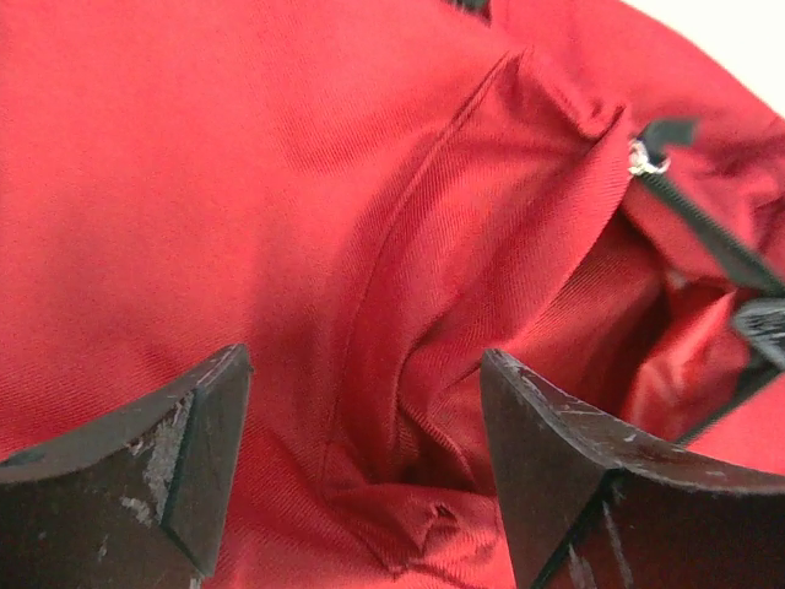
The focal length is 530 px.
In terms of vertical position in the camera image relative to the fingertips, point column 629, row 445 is further down.
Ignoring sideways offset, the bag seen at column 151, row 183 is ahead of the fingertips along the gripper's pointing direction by 5.0 centimeters.
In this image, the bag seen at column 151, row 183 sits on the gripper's left.
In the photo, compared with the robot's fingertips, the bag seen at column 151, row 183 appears higher.
